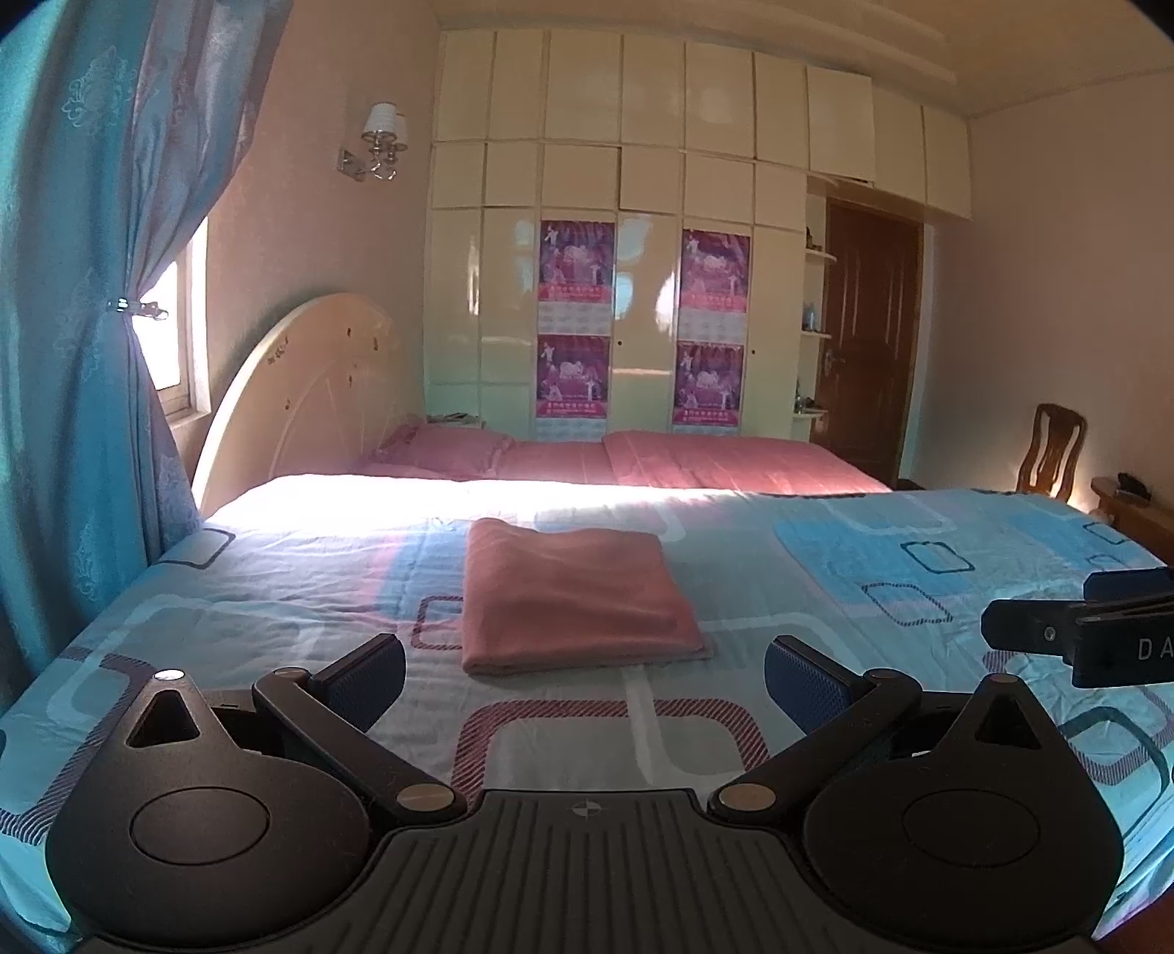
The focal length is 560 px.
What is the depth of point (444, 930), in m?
0.04
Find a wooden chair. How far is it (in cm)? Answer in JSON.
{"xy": [1054, 448], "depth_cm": 222.4}
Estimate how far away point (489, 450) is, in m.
2.27
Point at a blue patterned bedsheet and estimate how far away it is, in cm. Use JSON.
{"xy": [844, 573], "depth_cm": 72.9}
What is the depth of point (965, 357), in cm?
297.0
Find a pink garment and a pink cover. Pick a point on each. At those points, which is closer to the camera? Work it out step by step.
Pink garment: at (573, 599), depth: about 63.1 cm
Pink cover: at (734, 459), depth: about 209.3 cm
Comparison: 63.1 < 209.3
Closer: pink garment
